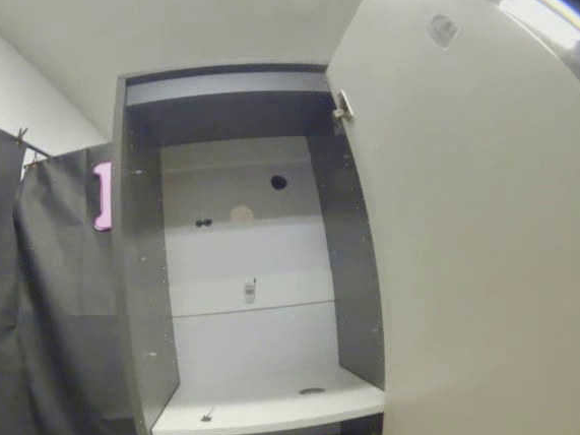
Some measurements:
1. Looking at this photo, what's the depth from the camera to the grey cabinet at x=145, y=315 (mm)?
Somewhere near 441 millimeters.
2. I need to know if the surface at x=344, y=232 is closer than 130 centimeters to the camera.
Yes.
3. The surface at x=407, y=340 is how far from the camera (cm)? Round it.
Roughly 38 centimeters from the viewpoint.
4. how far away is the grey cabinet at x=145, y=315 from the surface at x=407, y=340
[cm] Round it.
Looks like 39 centimeters.
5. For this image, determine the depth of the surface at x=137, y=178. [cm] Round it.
I'd say 51 centimeters.
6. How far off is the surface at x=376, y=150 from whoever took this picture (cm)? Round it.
About 45 centimeters from the camera.
